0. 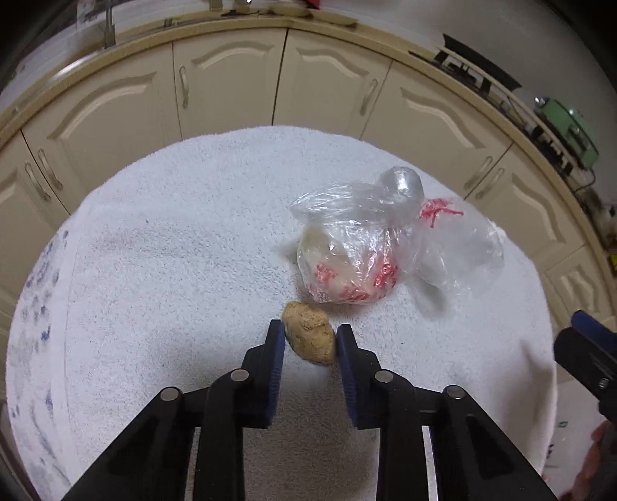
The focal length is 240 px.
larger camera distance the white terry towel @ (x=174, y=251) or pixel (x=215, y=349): the white terry towel @ (x=174, y=251)
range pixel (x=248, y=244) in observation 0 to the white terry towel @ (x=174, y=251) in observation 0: 5.5 cm
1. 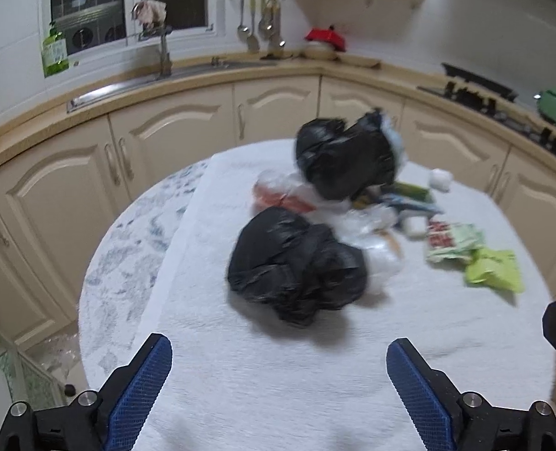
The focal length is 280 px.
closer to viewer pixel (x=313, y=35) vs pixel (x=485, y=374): pixel (x=485, y=374)
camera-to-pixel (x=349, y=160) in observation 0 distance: 21.4 cm
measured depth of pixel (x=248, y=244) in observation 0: 15.9 cm
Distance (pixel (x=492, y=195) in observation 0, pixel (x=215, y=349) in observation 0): 76.2 cm
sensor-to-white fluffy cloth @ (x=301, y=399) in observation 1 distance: 17.7 cm
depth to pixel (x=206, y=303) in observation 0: 13.9 cm
